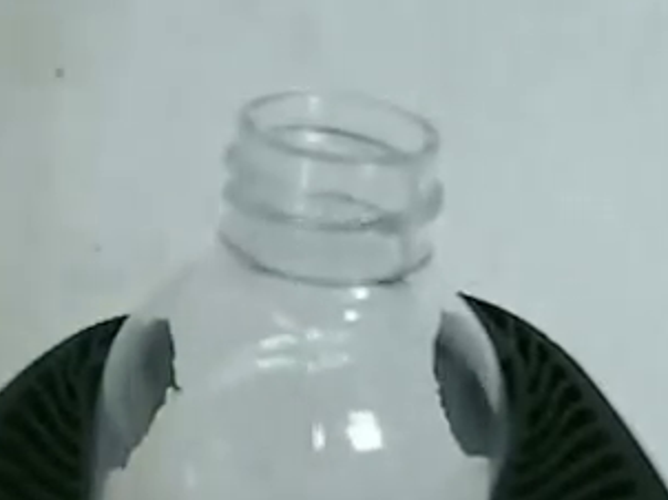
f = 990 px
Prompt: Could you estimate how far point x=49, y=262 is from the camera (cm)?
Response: ~22 cm

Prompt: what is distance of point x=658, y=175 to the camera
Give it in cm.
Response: ~24 cm

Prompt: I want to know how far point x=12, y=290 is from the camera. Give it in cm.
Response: ~22 cm

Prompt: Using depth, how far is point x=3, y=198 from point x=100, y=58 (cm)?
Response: ~4 cm

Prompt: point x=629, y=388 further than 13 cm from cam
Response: Yes

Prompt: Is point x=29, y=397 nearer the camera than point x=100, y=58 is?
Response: Yes

